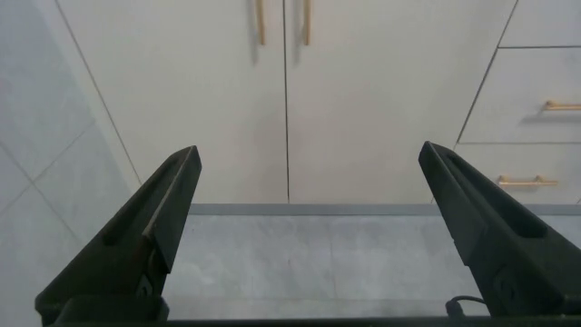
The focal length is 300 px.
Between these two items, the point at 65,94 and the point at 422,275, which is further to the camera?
the point at 422,275

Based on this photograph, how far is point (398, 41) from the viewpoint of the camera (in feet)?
1.652

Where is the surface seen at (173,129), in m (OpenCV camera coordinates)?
(-0.245, -0.081, 0.622)

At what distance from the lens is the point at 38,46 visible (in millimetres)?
484

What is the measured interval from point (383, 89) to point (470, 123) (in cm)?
21.7

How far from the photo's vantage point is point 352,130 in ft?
2.040

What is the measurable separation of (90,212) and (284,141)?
441 mm

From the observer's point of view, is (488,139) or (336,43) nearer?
(336,43)

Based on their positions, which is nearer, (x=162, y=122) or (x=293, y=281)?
(x=162, y=122)

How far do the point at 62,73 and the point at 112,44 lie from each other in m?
0.115

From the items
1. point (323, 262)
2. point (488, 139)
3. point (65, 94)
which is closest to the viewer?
point (65, 94)

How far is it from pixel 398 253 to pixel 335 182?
0.879 feet

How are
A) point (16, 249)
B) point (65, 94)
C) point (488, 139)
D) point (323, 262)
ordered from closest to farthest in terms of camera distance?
point (16, 249), point (65, 94), point (488, 139), point (323, 262)

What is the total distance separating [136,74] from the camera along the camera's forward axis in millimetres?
544

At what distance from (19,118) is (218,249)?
1.649 feet

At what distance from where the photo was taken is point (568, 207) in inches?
32.35

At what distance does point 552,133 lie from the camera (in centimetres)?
62.4

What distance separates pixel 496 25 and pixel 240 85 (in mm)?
460

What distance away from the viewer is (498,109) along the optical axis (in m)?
0.587

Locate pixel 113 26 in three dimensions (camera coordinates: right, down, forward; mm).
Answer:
(-298, -240, 491)

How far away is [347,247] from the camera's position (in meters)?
0.788

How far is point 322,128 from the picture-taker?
2.029 ft

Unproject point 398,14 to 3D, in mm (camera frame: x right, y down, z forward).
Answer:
(181, -253, 475)
